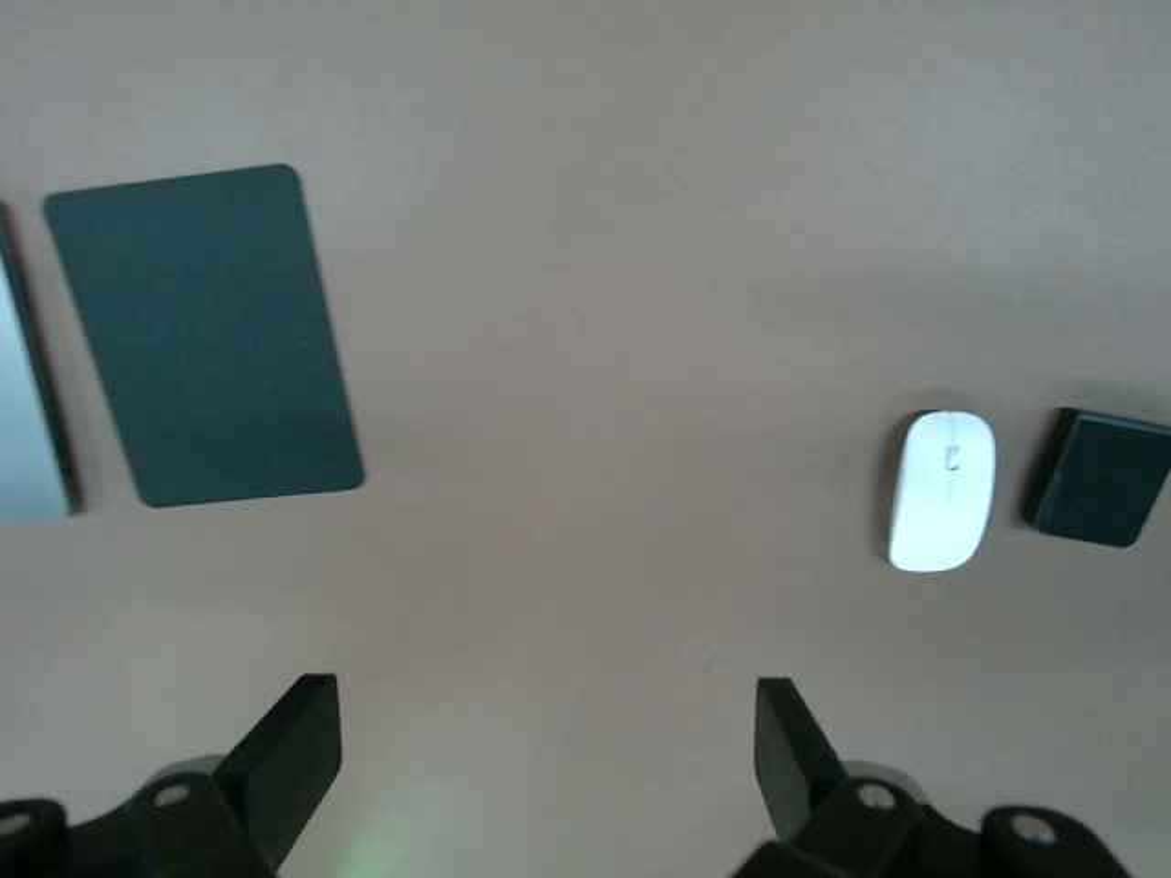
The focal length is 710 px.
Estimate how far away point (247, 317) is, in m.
0.446
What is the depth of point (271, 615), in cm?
51.7
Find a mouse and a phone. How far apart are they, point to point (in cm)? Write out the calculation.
Mouse: pixel (945, 491), depth ≈ 44.4 cm
Phone: pixel (1102, 476), depth ≈ 45.2 cm
Gap in the image plane ≈ 10.7 cm
Depth gap = 45.2 - 44.4 = 0.8 cm
Distance = sqrt(gap in the image plane^2 + depth gap^2) = sqrt(10.7^2 + 0.8^2) = 10.7 cm
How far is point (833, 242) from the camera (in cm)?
42.3
